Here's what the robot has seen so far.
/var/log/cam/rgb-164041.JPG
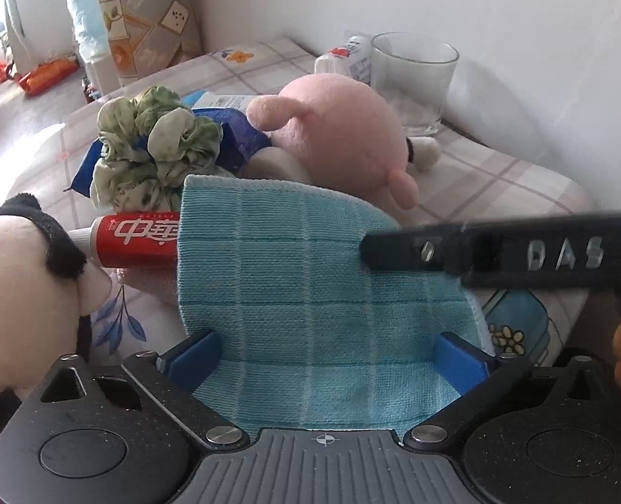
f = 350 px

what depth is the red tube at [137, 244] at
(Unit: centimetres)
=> ~14.9 centimetres
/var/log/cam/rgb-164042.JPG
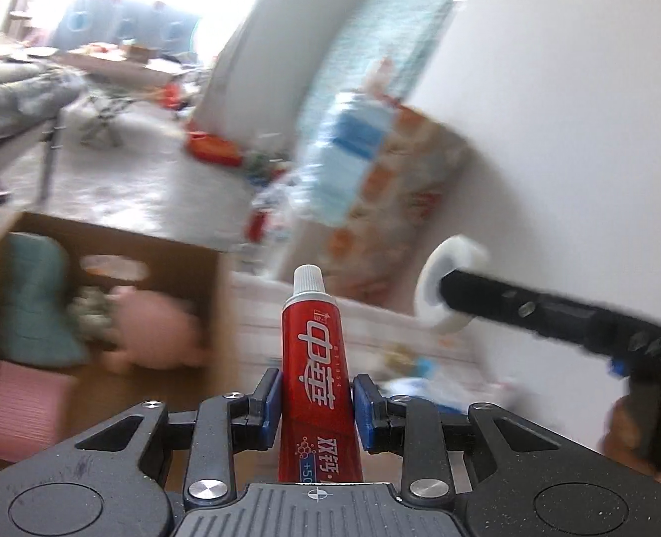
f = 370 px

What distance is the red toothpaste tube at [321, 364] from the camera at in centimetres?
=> ~13.2 centimetres
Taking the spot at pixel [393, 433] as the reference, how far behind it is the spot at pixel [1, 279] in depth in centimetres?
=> ~19.4 centimetres
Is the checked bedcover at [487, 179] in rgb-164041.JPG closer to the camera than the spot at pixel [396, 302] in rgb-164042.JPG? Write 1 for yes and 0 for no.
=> 1
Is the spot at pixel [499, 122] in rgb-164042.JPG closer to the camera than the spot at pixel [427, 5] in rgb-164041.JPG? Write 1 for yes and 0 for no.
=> 0
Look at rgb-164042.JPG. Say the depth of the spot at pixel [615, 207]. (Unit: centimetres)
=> ~50.5 centimetres
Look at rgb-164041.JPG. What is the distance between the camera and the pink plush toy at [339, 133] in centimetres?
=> ~18.4 centimetres
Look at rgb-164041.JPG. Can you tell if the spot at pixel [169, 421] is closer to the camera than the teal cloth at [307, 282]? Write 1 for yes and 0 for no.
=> 1
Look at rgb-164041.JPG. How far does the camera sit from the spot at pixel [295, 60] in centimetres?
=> ~38.0 centimetres
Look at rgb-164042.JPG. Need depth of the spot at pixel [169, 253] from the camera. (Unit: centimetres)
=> ~40.8 centimetres
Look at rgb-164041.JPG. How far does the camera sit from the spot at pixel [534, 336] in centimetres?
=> ~14.8 centimetres
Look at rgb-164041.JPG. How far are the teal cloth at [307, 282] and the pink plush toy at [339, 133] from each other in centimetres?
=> ~9.3 centimetres
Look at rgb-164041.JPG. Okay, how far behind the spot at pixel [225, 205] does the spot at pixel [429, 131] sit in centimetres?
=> ~14.2 centimetres
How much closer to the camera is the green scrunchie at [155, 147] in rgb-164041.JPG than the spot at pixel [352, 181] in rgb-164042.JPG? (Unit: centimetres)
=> 90.3 centimetres
